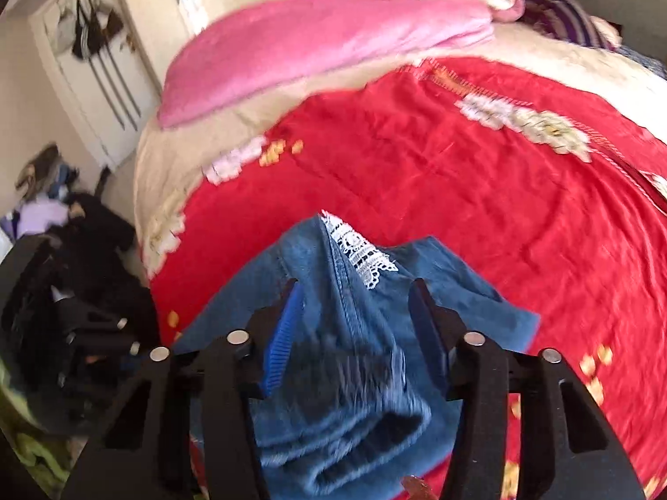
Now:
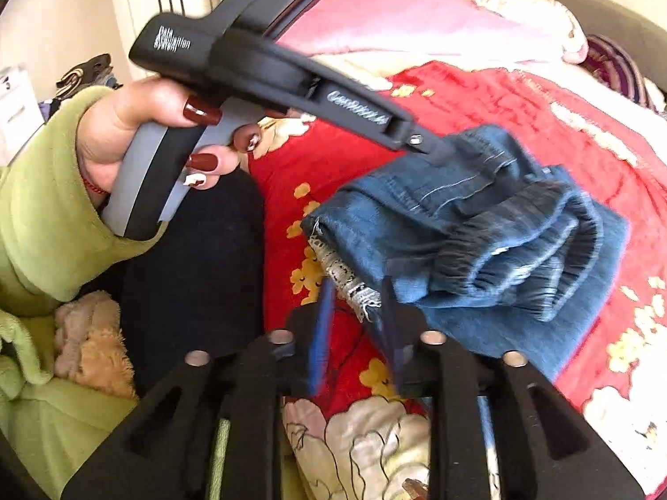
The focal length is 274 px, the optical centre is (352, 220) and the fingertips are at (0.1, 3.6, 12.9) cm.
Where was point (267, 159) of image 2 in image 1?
[154, 282]
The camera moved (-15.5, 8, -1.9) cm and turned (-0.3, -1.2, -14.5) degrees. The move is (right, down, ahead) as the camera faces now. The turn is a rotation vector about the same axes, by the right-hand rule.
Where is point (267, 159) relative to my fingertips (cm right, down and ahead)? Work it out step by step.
Same point in image 1: (154, 282)
Lens distortion: too large to triangulate
Depth: about 29.0 cm
Right of the camera: about -9.5 cm
Down from the camera: about -6.8 cm
Offset = (right, down, depth) - fingertips = (-9.5, -6.8, 29.0) - (0.1, 3.6, 12.9) = (-9.6, -10.4, 16.1) cm
Between the fingers? no
